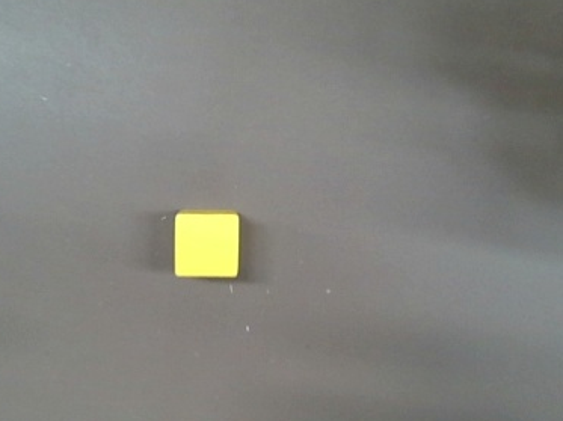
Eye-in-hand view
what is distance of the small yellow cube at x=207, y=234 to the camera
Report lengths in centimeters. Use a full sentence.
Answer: Along the camera's viewing axis, the small yellow cube at x=207, y=234 is 46.0 centimeters out.
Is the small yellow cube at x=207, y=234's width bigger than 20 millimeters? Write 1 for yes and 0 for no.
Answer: 1
